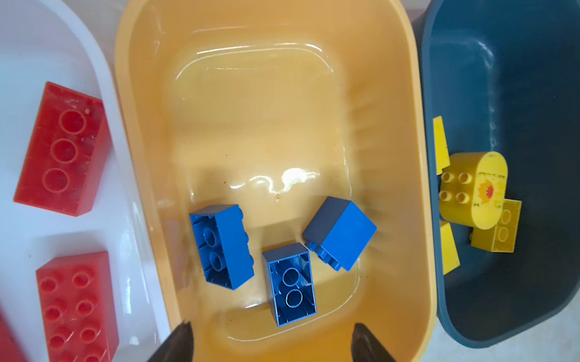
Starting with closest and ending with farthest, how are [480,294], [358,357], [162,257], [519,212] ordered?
[358,357] < [162,257] < [480,294] < [519,212]

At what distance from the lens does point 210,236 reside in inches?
6.74

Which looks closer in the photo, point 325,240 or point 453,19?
point 325,240

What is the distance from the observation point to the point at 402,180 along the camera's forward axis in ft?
0.598

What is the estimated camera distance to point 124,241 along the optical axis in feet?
0.550

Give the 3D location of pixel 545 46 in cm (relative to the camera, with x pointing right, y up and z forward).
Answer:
(21.2, 10.4, 23.4)

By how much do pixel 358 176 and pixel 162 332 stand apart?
0.563ft

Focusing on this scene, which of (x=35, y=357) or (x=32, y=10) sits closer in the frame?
(x=32, y=10)

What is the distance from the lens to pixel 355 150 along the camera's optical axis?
217 millimetres

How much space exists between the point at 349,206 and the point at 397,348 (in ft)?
0.328

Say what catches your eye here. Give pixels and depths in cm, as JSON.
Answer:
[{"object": "dark blue-grey tub", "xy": [507, 63], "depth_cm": 26.0}, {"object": "yellow tub", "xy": [268, 102], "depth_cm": 19.6}]

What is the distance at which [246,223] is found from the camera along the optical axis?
0.196 meters

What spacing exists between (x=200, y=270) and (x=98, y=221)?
0.246ft

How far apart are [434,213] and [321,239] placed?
2.94 inches

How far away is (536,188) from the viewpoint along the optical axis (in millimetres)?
258

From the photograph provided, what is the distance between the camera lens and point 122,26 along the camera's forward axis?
108 mm

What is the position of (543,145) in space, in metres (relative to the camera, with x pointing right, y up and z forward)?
(0.225, 0.029, 0.248)

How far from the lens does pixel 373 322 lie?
0.689ft
